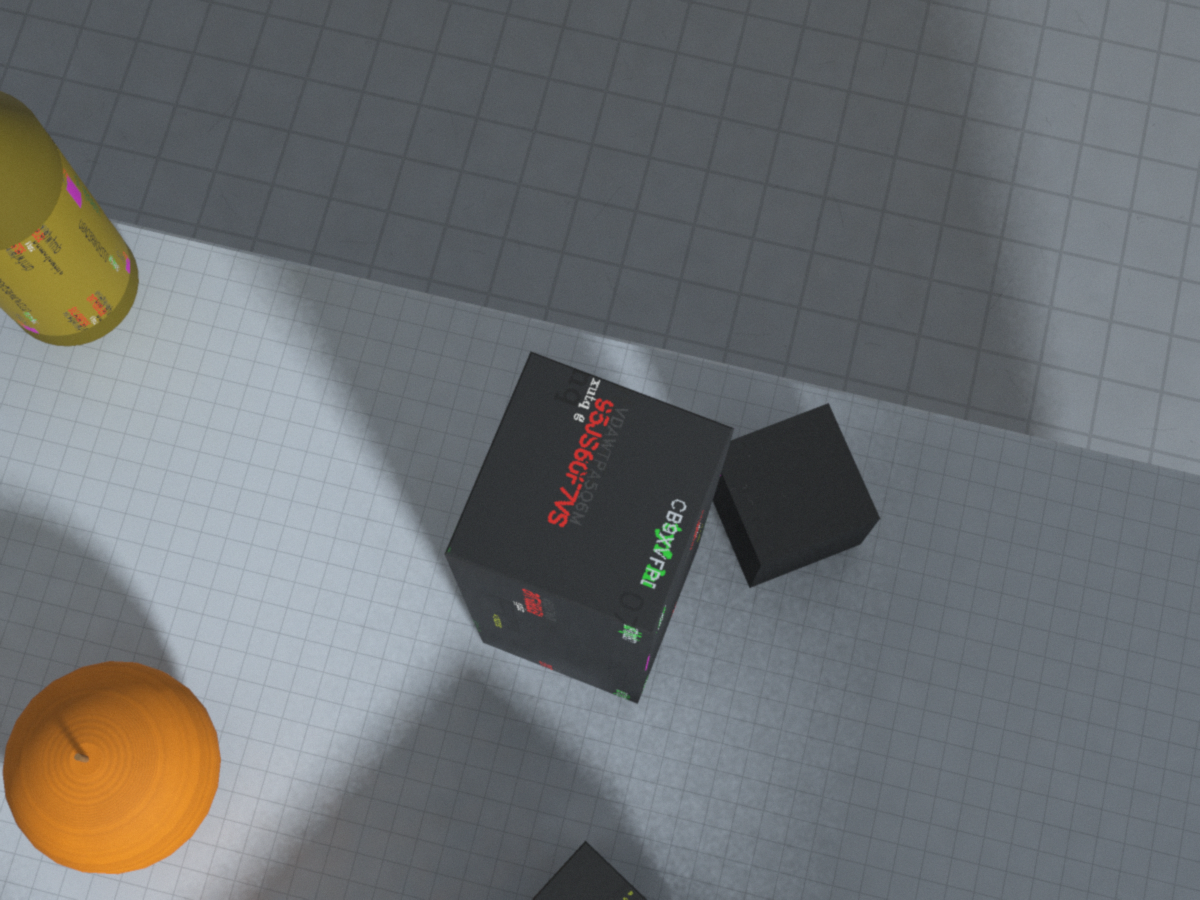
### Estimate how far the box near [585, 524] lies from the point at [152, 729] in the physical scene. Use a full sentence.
Measured in 3D, the distance from the point at [152, 729] to the box near [585, 524] is 8.3 inches.

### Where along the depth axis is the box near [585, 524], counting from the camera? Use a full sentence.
The distance from the camera to the box near [585, 524] is 20.8 inches.

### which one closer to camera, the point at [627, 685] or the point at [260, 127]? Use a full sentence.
Of the point at [627, 685] and the point at [260, 127], the one in front from the camera's view is the point at [627, 685].

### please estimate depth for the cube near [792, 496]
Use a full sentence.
Seen from the camera, the cube near [792, 496] lies at a depth of 26.5 inches.

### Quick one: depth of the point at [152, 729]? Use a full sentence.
From the lens, the point at [152, 729] is about 24.9 inches away.

